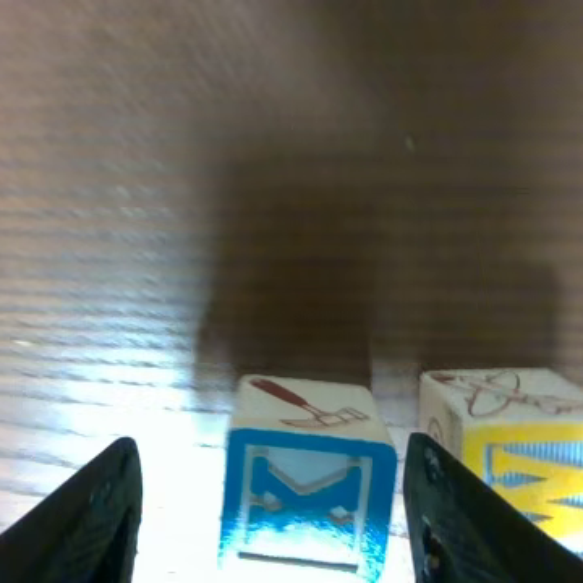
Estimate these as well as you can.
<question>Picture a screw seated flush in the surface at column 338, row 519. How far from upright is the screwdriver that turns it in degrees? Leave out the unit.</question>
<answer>1</answer>
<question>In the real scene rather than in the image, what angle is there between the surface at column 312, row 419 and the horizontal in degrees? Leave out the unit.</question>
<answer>88</answer>
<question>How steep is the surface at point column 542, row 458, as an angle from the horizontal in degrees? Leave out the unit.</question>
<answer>3</answer>
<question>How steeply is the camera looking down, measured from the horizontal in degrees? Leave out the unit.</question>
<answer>82</answer>
